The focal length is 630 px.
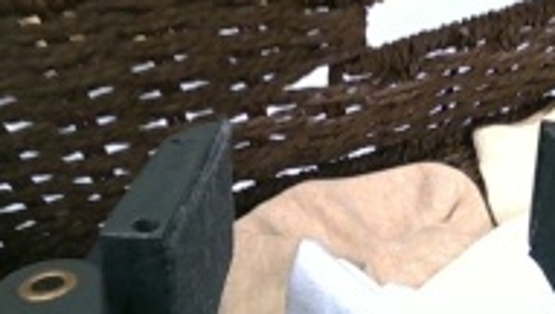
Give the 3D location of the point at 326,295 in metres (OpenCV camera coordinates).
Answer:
(0.013, 0.036, 0.165)

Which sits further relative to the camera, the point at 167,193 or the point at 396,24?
the point at 396,24

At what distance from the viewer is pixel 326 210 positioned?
9.19 inches

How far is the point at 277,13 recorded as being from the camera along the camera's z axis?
0.195 m

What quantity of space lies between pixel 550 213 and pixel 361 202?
141mm

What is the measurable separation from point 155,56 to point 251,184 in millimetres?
76

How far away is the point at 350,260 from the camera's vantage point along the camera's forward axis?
0.219 meters

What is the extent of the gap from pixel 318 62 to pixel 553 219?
0.417 ft

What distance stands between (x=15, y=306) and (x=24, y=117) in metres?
0.137

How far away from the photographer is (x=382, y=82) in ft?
0.744

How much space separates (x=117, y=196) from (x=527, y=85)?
16.9 centimetres

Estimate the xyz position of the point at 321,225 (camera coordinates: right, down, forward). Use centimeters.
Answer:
(1.6, 2.5, 22.9)

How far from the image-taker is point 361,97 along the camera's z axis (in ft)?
0.739

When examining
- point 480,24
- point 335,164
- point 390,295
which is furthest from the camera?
point 335,164

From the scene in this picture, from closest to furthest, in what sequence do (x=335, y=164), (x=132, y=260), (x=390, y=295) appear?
(x=132, y=260)
(x=390, y=295)
(x=335, y=164)

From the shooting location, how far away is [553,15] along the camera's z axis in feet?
0.773

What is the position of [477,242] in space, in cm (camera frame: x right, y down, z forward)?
(7.0, 3.0, 21.5)

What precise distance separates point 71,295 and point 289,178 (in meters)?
0.188

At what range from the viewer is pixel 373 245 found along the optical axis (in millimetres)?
225

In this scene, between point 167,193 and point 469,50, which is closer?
point 167,193

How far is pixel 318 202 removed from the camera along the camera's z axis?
23.5 cm

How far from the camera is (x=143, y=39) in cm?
18.8
